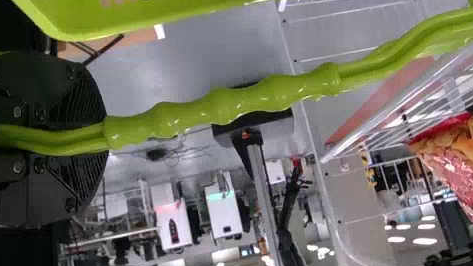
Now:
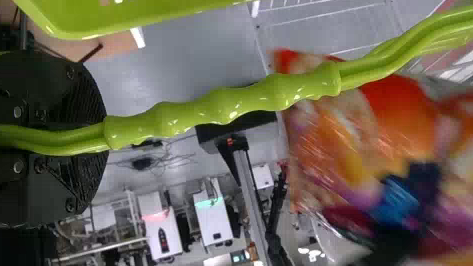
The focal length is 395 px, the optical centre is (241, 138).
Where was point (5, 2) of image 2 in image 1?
out of view
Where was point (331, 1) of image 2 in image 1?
out of view
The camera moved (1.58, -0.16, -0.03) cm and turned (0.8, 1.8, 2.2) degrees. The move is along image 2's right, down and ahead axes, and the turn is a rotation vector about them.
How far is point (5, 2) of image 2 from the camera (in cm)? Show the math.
In image 1: out of view, so can't triangulate
Estimated depth ~ 116.8 cm
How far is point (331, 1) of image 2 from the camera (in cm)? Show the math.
In image 1: out of view, so can't triangulate
Estimated depth ~ 71.0 cm
